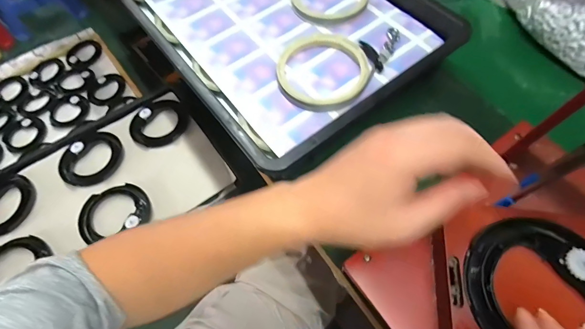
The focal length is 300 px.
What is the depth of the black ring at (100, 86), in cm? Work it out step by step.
Opposite edges: (91, 102), (123, 77)
Real size ≈ 14.6 cm
Apparent size = √((123 − 91)² + (102 − 77)²) = 41 px
Distance from the camera = focal length × real size ÷ apparent size = 300 × 14.6 ÷ 41 = 106.8 cm
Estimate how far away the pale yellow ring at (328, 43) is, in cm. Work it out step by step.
Opposite edges: (275, 72), (372, 72)
Real size ≈ 13.3 cm
Apparent size = 372 − 275 = 97 px
Distance from the camera = focal length × real size ÷ apparent size = 300 × 13.3 ÷ 97 = 41.1 cm
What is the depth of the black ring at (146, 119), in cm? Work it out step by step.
Opposite edges: (129, 124), (188, 124)
Real size ≈ 13.9 cm
Apparent size = 188 − 129 = 59 px
Distance from the camera = focal length × real size ÷ apparent size = 300 × 13.9 ÷ 59 = 70.7 cm
